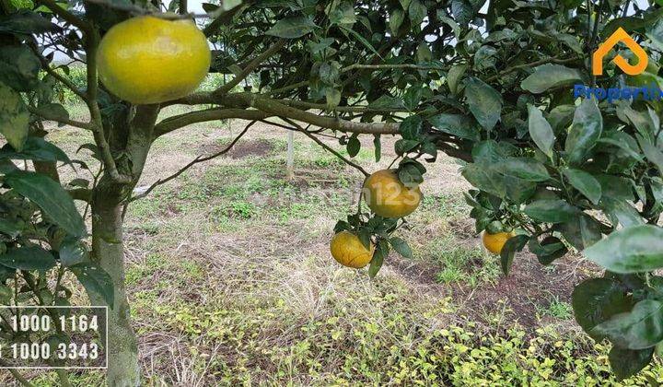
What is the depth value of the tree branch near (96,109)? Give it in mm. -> about 669mm
